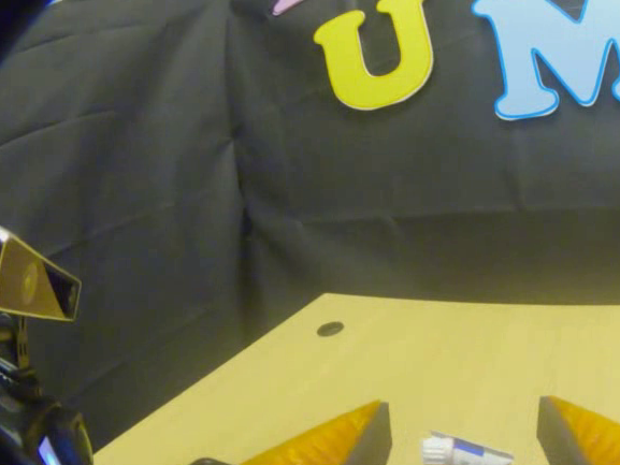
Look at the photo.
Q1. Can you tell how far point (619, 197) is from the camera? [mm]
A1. 342 millimetres.

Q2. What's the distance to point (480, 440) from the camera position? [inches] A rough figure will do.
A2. 10 inches.

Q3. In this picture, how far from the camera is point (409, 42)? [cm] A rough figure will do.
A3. 56 centimetres.

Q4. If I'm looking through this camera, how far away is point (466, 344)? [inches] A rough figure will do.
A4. 17 inches.

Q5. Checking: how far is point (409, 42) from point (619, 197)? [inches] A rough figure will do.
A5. 20 inches.

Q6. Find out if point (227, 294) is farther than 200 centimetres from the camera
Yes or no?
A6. No.

